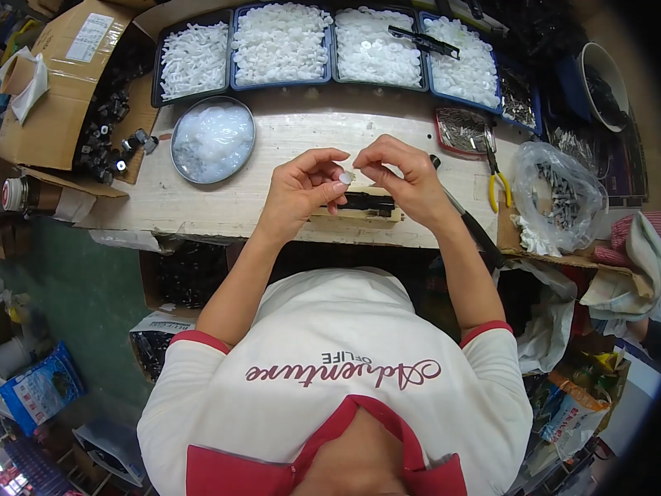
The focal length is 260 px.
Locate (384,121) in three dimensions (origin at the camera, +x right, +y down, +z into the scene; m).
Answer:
(0.089, -0.196, 0.358)

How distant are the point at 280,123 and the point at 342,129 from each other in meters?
0.096

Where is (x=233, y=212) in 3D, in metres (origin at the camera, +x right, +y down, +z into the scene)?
(-0.147, -0.054, 0.367)

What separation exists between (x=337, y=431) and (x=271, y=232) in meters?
0.198

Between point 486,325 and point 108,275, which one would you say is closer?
point 486,325

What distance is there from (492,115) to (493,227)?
207 millimetres

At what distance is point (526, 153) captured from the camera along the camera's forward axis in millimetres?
319

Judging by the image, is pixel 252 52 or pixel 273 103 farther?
pixel 273 103

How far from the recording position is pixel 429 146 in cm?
36.4

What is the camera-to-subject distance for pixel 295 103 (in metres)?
0.351

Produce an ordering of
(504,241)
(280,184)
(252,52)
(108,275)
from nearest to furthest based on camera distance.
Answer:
(280,184)
(252,52)
(504,241)
(108,275)

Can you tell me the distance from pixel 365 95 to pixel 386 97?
0.035 m

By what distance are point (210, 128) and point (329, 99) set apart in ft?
0.617

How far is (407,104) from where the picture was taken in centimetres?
35.8

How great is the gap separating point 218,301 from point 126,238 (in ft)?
0.836

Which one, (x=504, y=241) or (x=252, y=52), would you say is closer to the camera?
(x=252, y=52)

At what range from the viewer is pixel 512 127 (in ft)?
1.193

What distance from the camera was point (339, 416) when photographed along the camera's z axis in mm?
173

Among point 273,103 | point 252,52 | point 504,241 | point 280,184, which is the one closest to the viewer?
point 280,184

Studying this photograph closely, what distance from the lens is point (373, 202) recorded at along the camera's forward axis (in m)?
0.350

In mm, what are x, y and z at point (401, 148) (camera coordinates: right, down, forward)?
(71, -95, 228)

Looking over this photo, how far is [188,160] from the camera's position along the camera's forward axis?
346 mm

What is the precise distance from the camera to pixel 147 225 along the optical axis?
0.357 metres
